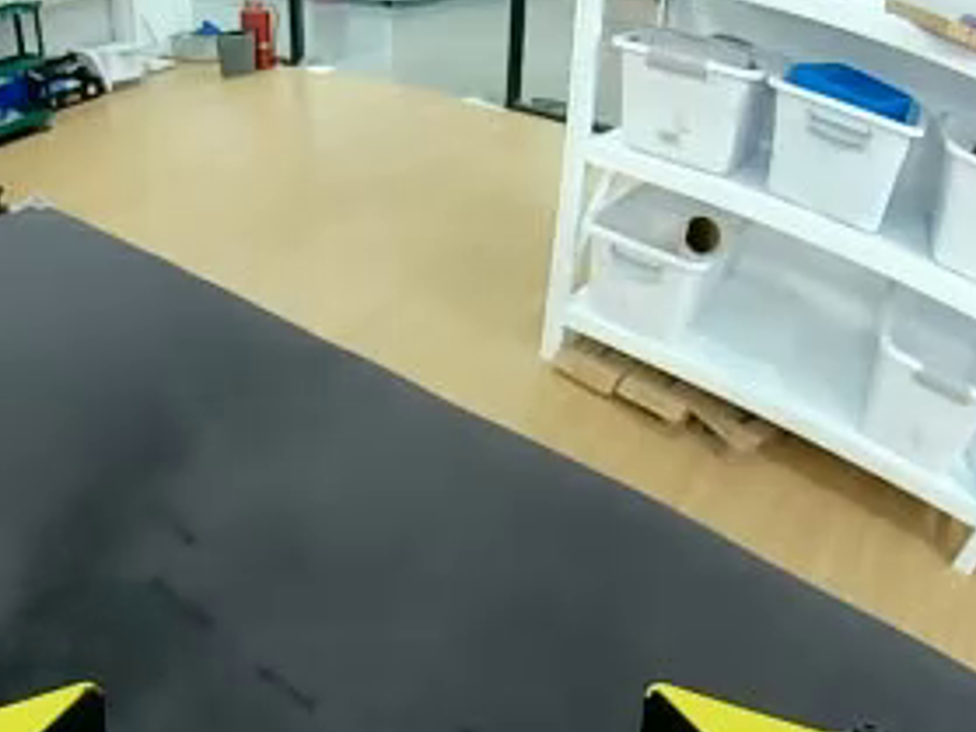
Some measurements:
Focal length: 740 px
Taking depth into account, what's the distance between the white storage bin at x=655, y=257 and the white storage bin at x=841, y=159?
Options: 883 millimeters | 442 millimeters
442 millimeters
